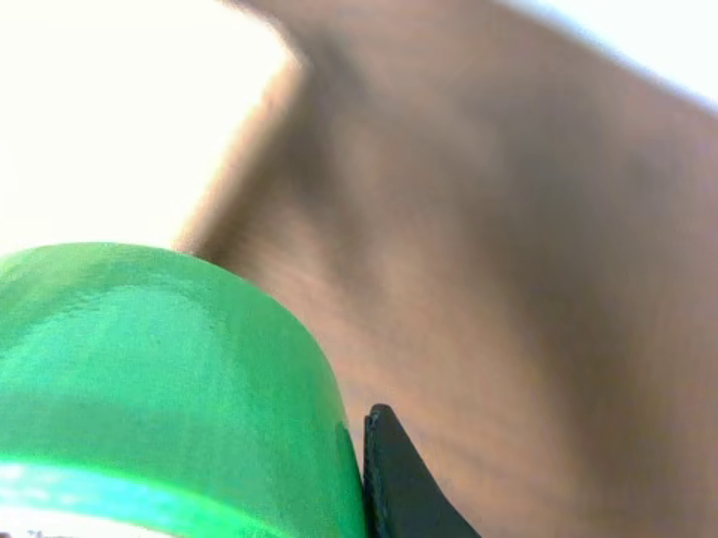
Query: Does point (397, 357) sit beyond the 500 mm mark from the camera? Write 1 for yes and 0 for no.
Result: 0
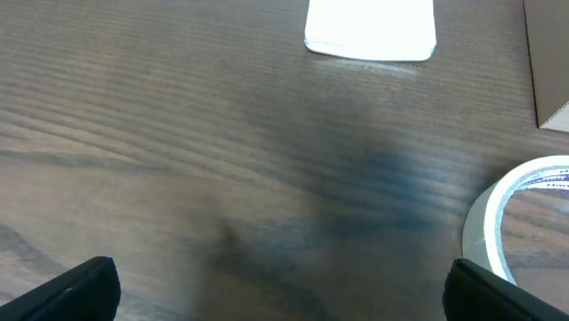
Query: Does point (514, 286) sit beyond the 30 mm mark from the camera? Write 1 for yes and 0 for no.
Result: 1
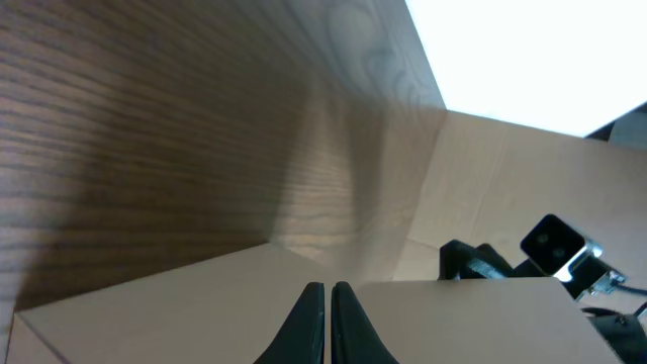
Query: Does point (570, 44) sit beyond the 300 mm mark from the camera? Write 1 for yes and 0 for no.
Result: 1
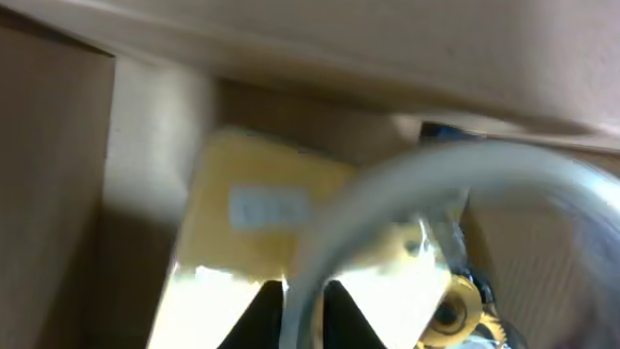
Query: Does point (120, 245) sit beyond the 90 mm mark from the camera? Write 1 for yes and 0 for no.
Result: 1
